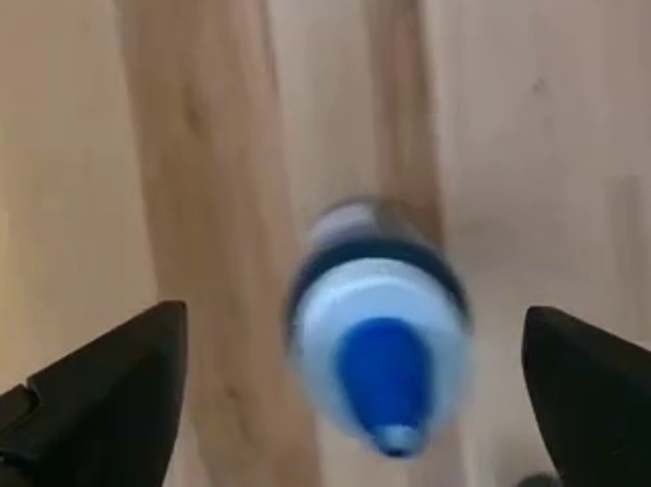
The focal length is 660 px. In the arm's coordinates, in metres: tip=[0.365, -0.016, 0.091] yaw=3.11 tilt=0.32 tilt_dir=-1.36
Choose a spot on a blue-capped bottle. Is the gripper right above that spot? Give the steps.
Blue-capped bottle: pixel (386, 352)
Going straight down, the gripper lands at: (369, 339)
Error right in the image ≈ 0.003 m
Error up in the image ≈ 0.001 m
Image right, in the arm's axes = (cos(yaw), sin(yaw)) = (cos(3.11), sin(3.11)) = (-1.000, 0.032)
Image up, in the arm's axes = (-sin(yaw), cos(yaw)) = (-0.032, -1.000)
Move = error right × image right + error up × image up = 0.003 × (-1.000, 0.032) + 0.001 × (-0.032, -1.000) = (-0.003, -0.001) m
Goal = tip + move = (0.365, -0.016) + (-0.003, -0.001) = (0.362, -0.017) m
Distance to move = √((-0.003)² + (-0.001)²) = 0.003 m
Lined up (within 0.02 m)? 0.003 < 0.02, so yes
